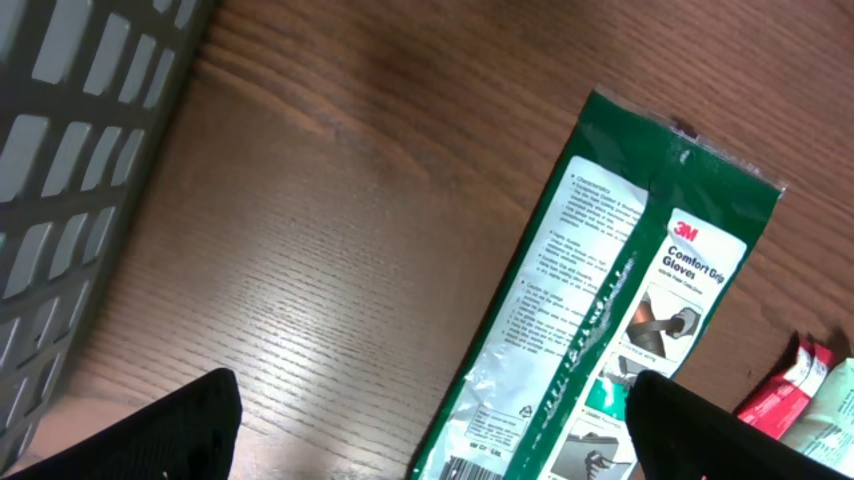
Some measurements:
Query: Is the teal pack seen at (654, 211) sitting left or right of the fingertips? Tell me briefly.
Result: Looks like right.
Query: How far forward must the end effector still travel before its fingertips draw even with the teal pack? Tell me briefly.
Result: 6.6 inches.
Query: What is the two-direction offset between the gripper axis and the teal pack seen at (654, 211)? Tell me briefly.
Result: You'd move 5.2 inches right and 0.9 inches down.
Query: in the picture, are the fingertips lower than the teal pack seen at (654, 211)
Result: Yes.
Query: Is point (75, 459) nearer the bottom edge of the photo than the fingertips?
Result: Yes.
